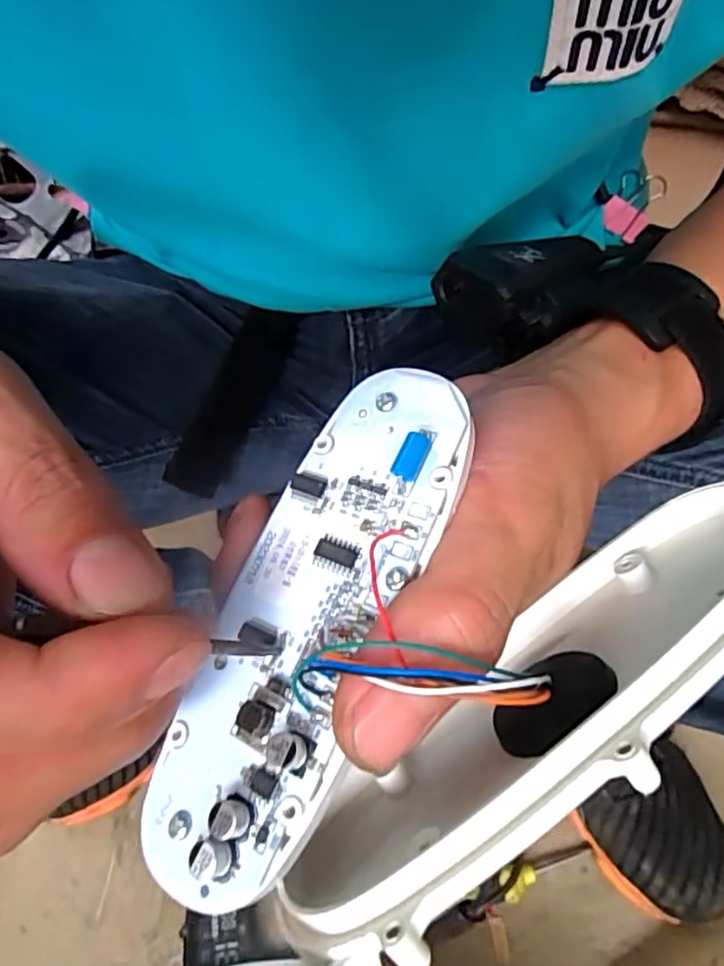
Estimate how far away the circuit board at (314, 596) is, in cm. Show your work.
Opposite edges: (417, 369), (187, 909)
True size ≈ 12.0 cm
Apparent size = √((417 - 187)² + (909 - 369)²) = 587 px
Focal length ≈ 650 px
Distance from the camera = focal length × true size / apparent size = 650 × 12.0 / 587 = 13.3 cm
